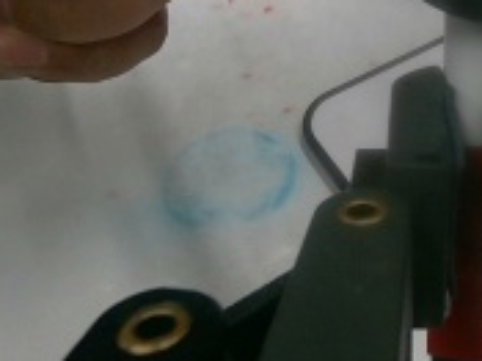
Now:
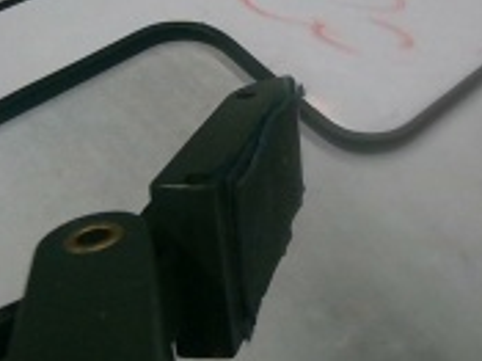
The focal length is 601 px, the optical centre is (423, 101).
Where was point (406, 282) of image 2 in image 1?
out of view
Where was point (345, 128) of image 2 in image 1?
out of view
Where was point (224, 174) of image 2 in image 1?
on the gripper
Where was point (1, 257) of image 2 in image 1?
out of view
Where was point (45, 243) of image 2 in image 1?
on the gripper
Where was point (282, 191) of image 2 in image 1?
on the gripper
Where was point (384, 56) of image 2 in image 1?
out of view
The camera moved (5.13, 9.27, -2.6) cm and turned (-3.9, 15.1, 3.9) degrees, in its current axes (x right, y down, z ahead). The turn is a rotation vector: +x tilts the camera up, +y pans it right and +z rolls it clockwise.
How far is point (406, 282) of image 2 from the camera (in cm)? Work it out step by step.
Same point in image 1: out of view, so can't triangulate
Estimated depth: about 14.8 cm
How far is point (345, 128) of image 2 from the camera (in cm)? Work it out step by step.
Same point in image 1: out of view, so can't triangulate
Estimated depth: about 17.2 cm
